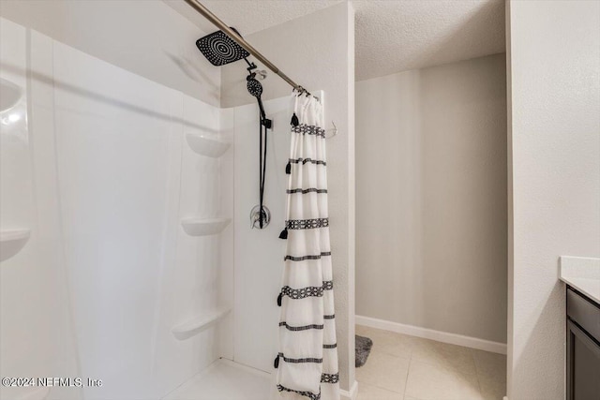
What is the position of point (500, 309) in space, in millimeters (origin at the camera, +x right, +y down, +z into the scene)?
(1646, 902, 2082)

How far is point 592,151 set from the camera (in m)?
1.27

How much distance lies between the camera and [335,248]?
1581 millimetres

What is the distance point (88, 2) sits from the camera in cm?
128

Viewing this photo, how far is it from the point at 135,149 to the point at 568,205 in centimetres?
232

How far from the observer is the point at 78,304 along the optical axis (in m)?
1.17

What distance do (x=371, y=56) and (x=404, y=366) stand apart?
8.15 feet

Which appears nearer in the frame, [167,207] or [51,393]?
[51,393]

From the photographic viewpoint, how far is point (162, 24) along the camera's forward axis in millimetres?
1645

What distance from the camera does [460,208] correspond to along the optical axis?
2.20m

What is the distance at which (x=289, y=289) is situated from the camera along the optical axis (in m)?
1.36

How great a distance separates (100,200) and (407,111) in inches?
95.8

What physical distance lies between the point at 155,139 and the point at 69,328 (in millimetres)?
1020

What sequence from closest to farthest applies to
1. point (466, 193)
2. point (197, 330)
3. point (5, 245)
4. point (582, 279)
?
point (5, 245) → point (582, 279) → point (197, 330) → point (466, 193)

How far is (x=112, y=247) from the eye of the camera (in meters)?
1.30

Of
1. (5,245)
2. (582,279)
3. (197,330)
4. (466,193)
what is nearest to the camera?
(5,245)

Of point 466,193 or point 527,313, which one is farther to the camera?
point 466,193

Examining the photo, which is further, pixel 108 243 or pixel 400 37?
pixel 400 37

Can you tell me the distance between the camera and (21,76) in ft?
3.33

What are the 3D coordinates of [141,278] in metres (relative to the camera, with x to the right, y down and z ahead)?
(-0.89, 0.44, 1.41)

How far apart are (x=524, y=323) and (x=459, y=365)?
0.78 m

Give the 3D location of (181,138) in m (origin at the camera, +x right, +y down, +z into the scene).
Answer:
(-0.77, -0.40, 1.65)

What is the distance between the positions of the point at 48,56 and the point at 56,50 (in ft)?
0.17
